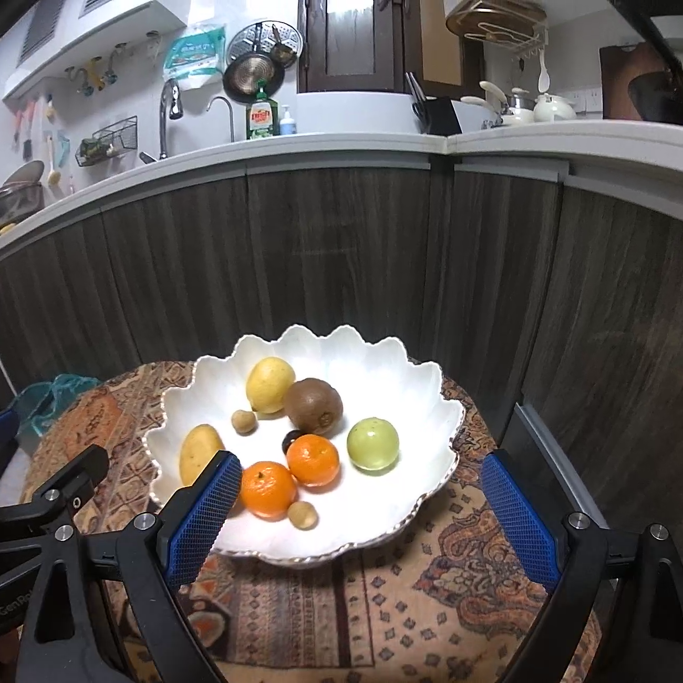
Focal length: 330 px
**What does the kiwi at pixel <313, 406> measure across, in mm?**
Close to 57 mm.

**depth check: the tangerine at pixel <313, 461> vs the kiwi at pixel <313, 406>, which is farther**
The kiwi sits farther back.

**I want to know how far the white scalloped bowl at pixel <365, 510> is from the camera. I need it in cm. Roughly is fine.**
About 25 cm.

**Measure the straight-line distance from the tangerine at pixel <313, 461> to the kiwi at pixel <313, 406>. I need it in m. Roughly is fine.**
About 0.06 m, straight-line.

